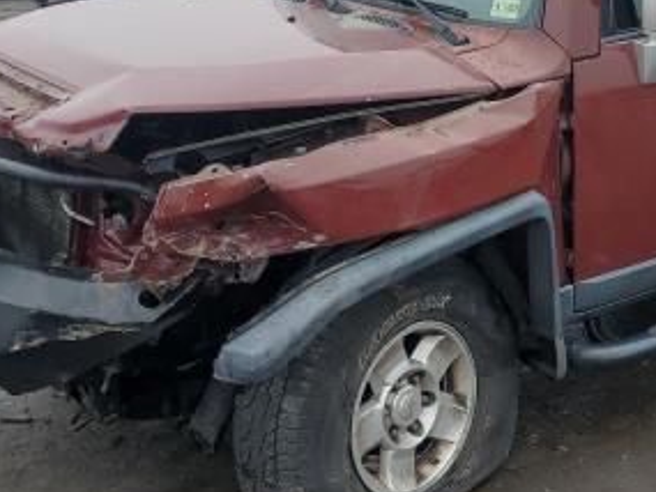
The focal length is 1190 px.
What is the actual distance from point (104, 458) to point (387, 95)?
5.59 ft

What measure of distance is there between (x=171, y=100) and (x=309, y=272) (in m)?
0.58

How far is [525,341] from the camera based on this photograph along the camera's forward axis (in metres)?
3.74

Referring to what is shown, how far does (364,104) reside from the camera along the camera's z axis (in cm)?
325

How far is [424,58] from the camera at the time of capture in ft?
11.2

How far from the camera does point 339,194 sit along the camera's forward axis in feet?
9.90

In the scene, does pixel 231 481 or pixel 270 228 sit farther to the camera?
pixel 231 481

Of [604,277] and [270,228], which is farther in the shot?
[604,277]

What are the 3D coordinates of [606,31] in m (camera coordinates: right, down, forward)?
(0.84, -0.65, 3.48)

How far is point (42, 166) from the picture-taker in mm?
3247

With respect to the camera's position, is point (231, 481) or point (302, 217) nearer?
point (302, 217)

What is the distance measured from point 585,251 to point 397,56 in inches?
33.6

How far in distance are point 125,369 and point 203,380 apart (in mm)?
250

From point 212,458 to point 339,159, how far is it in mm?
1467

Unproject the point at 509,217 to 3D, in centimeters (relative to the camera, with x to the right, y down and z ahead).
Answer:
(51, -8, 332)

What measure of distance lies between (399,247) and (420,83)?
0.47 metres

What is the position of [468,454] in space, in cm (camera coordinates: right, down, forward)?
(42, 63, 361)

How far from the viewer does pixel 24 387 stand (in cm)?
335

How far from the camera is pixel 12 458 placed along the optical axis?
419cm

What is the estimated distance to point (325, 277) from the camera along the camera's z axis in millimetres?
3140

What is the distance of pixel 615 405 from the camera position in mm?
4220
